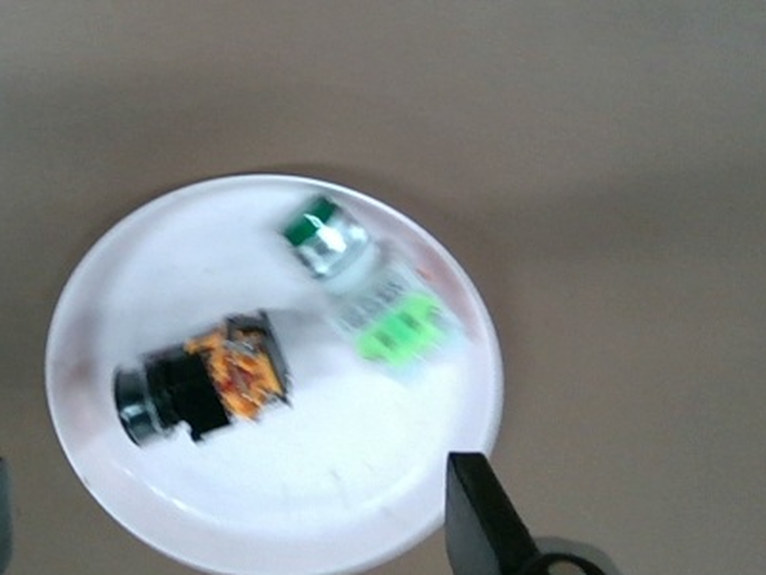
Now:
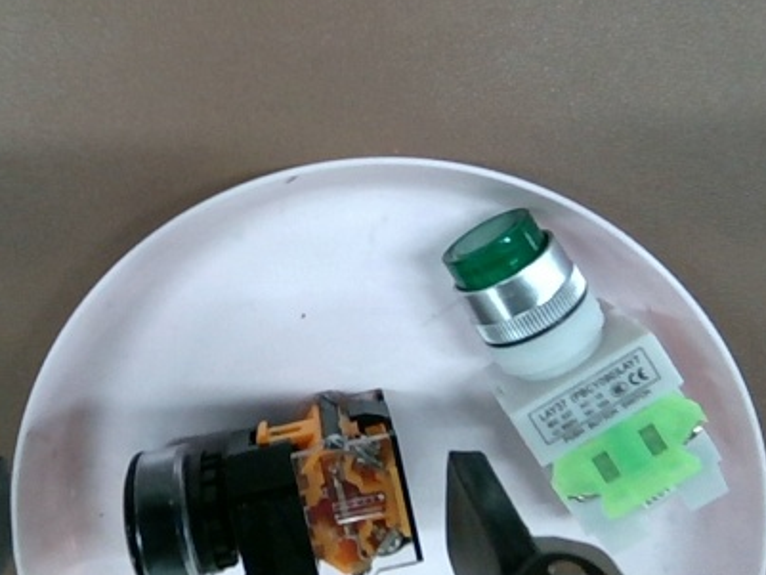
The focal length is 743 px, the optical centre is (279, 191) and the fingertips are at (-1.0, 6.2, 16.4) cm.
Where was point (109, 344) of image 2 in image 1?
[93, 301]
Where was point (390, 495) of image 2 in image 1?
[265, 371]
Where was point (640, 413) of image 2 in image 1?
[398, 306]
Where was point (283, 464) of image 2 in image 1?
[200, 362]
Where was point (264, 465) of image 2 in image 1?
[189, 364]
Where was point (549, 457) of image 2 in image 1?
[348, 337]
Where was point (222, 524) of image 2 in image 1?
[171, 400]
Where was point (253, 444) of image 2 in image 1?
[182, 351]
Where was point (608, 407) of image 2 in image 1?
[379, 305]
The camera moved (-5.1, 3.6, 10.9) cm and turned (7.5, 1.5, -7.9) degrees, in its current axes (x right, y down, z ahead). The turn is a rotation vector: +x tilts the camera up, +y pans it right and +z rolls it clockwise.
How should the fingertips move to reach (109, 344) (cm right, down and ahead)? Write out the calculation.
Match in image 1: (93, 301)
Lens distortion: small
With the camera's turn undone = (93, 301) rotated by (-7.5, -1.5, 7.9) degrees = (46, 375)
Parallax in x = 46 - 109 = -63 px
Pixels from centre = 46 - 279 = -233 px
Depth = (focal length * move right - pixels from centre * move ahead) / parallax = (743 * (-5.1) - (-233) * 10.9) / (-63) = (-3789.3 - (-2539.7)) / (-63) = -1249.6 / (-63) = 19.8 cm
Right of the camera = (x - centre x) * depth / focal length = (109 - 279) * 19.8 / 743 = -4.5 cm
Down from the camera = (y - centre y) * depth / focal length = (344 - 191) * 19.8 / 743 = 4.1 cm
From the fingertips = (right, down, depth) - fingertips = (-4.5, 4.1, 19.8) - (-1.0, 6.2, 16.4) = (-3.5, -2.1, 3.4) cm
Is that point where the fingertips would close? no
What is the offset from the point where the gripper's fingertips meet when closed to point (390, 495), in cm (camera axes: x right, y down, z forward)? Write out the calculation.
Match in image 1: (265, 371)
Lens distortion: small
With the camera's turn undone = (265, 371) rotated by (-7.5, -1.5, 7.9) degrees = (212, 473)
Parallax in x = 212 - 390 = -178 px
Pixels from centre = 212 - 279 = -67 px
Depth = (focal length * move right - pixels from centre * move ahead) / parallax = (743 * (-5.1) - (-67) * 10.9) / (-178) = (-3789.3 - (-730.3)) / (-178) = -3059 / (-178) = 17.2 cm
Right of the camera = (x - centre x) * depth / focal length = (390 - 279) * 17.2 / 743 = 2.6 cm
Down from the camera = (y - centre y) * depth / focal length = (495 - 191) * 17.2 / 743 = 7.0 cm
From the fingertips = (right, down, depth) - fingertips = (2.6, 7.0, 17.2) - (-1.0, 6.2, 16.4) = (3.6, 0.8, 0.8) cm
Is that point where the fingertips would close? maybe
